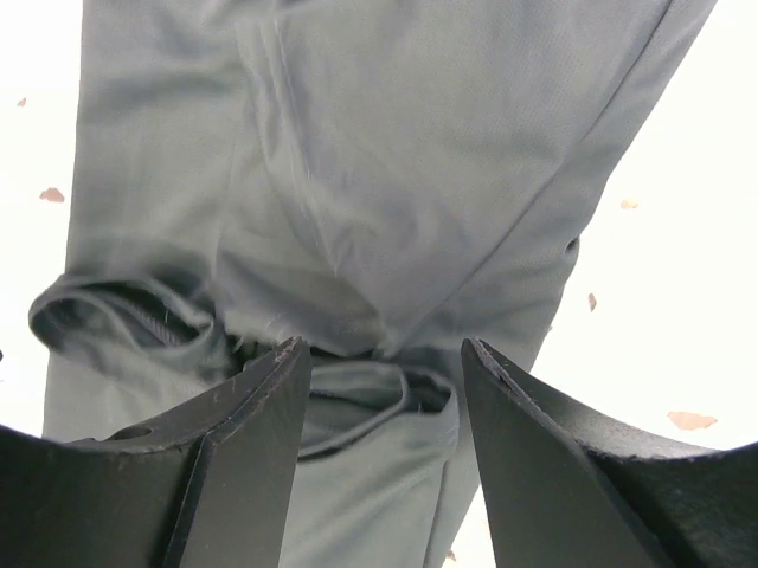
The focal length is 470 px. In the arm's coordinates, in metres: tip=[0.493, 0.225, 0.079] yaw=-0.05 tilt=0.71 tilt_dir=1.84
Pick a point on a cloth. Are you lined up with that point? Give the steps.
Cloth: pixel (370, 180)
Spot straight below the gripper: (408, 318)
Gap right in the picture ≈ -0.019 m
Gap up in the picture ≈ 0.054 m
Picture right, in the arm's axes = (cos(yaw), sin(yaw)) = (cos(-0.05), sin(-0.05)) = (0.999, -0.050)
Picture up, in the arm's axes = (-sin(yaw), cos(yaw)) = (0.050, 0.999)
Move = gap right × picture right + gap up × picture up = -0.019 × (0.999, -0.050) + 0.054 × (0.050, 0.999) = (-0.016, 0.055) m
Goal = tip + move = (0.493, 0.225) + (-0.016, 0.055) = (0.477, 0.280) m
Length of the move = √((-0.016)² + 0.055²) = 0.057 m
Lined up (within 0.02 m)? 0.057 ≥ 0.02, so no
